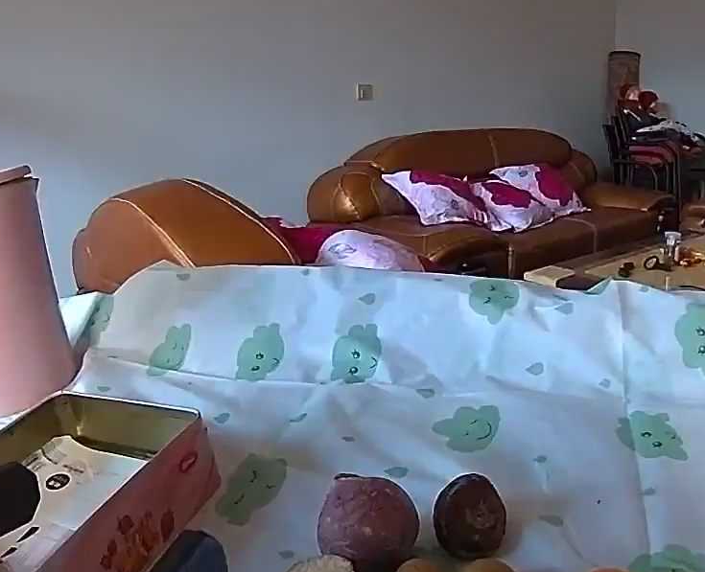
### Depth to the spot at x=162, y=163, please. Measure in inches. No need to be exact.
99 in

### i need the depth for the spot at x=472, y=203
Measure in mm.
2660 mm

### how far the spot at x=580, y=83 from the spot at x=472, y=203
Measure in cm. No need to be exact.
213 cm

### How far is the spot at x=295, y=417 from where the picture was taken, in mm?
425 mm

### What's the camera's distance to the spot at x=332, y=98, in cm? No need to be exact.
296 cm

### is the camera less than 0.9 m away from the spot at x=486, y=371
Yes

